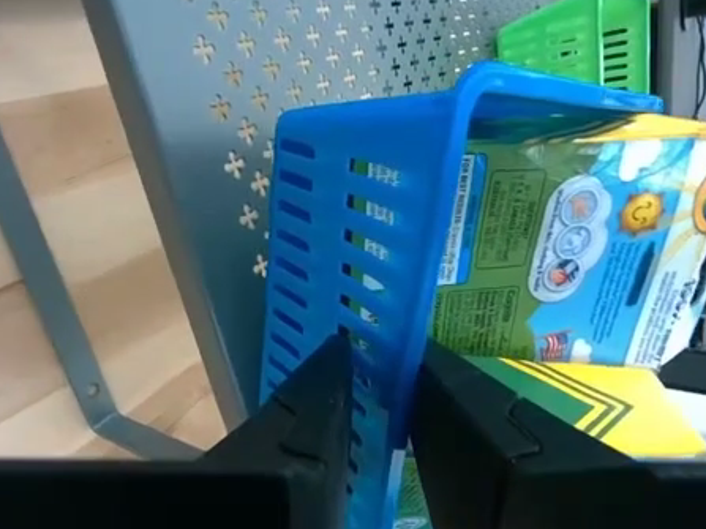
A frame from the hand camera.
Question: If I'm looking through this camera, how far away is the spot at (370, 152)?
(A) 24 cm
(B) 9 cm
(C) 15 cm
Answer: (B)

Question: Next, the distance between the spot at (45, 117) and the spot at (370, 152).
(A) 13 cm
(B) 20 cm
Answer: (B)

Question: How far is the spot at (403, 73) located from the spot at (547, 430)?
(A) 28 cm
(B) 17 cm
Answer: (B)

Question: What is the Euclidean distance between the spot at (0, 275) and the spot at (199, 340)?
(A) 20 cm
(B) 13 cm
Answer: (B)

